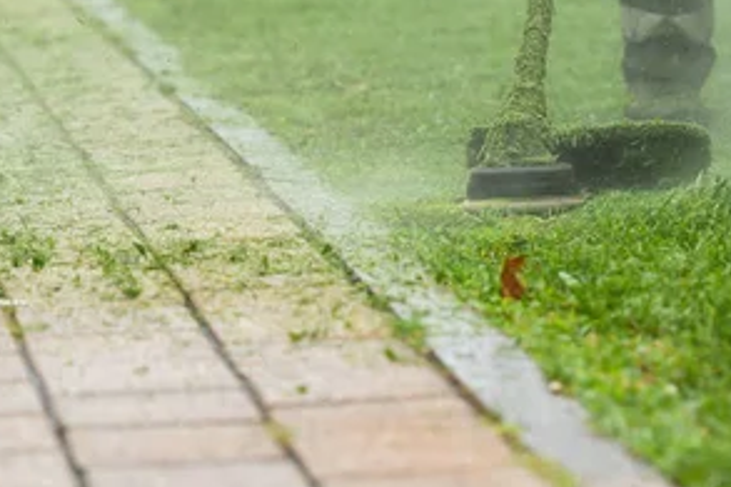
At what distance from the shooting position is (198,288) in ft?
15.3

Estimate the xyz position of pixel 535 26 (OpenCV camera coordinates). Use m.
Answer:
(0.35, -0.45, 5.49)

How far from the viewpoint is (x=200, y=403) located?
13.0 feet

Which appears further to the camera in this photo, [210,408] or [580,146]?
[580,146]

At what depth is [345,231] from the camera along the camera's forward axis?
16.7ft

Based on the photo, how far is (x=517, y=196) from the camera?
5.27 meters

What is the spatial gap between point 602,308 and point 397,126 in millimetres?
1972

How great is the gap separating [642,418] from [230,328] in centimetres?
87

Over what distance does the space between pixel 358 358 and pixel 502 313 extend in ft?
1.08

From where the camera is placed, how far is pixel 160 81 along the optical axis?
6.91 m

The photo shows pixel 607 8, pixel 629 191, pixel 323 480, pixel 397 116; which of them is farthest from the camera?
pixel 607 8

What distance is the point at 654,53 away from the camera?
6.18m

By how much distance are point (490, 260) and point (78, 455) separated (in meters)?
1.24

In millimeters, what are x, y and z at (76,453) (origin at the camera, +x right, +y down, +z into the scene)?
(-406, 293, 3740)

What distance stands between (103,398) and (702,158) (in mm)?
1857

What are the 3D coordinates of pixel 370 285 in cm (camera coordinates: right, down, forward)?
(1, 7, 464)

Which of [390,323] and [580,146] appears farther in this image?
[580,146]

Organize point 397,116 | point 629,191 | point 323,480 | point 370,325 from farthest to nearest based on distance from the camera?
point 397,116 → point 629,191 → point 370,325 → point 323,480

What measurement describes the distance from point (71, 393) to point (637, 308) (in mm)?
950

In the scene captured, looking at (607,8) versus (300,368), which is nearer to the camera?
(300,368)

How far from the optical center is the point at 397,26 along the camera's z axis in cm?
786

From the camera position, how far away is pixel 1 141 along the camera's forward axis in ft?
20.3

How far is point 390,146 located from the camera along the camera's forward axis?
6.05 metres
